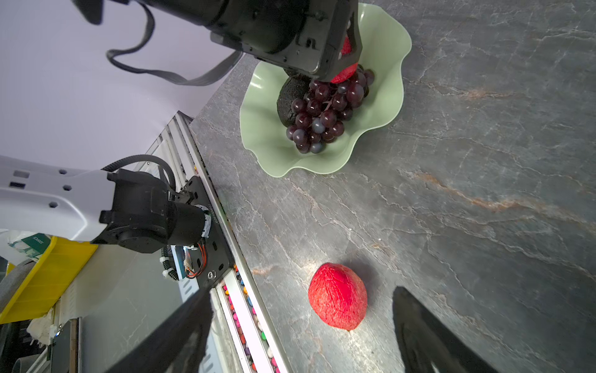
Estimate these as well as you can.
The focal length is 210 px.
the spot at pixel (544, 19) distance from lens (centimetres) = 21.5
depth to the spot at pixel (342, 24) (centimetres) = 14.3
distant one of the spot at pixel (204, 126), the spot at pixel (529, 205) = spot at pixel (204, 126)
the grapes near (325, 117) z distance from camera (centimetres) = 23.9
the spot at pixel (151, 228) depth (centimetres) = 26.1
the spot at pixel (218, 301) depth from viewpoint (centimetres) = 31.2
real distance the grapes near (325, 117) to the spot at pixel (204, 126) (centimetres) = 34.1
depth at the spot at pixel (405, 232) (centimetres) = 22.2
